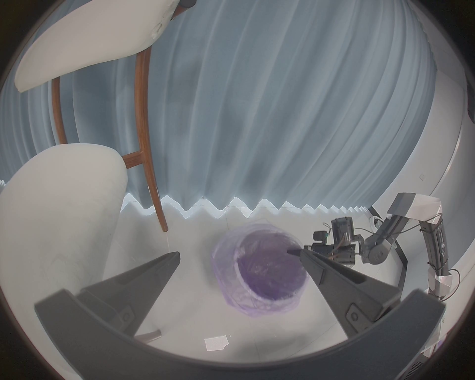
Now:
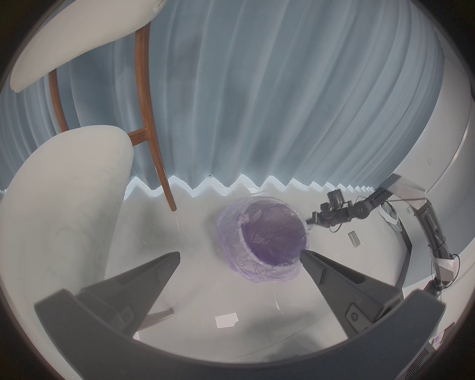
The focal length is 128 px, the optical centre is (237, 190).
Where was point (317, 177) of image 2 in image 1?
[310, 200]
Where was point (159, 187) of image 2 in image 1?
[152, 206]
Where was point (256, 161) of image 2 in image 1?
[250, 185]
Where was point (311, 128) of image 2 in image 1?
[304, 153]
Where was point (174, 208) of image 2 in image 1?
[165, 229]
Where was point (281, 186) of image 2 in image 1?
[274, 209]
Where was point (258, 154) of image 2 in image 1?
[252, 178]
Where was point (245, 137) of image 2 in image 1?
[239, 162]
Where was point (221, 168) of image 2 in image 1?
[214, 191]
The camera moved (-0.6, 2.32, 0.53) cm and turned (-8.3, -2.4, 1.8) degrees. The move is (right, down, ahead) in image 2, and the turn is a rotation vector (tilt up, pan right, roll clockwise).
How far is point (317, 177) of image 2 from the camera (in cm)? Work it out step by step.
Same point in image 1: (310, 200)
Lens distortion: too large to triangulate
Depth ≈ 86.3 cm
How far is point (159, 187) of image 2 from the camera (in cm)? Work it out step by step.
Same point in image 1: (152, 206)
Lens distortion: too large to triangulate
Depth ≈ 60.4 cm
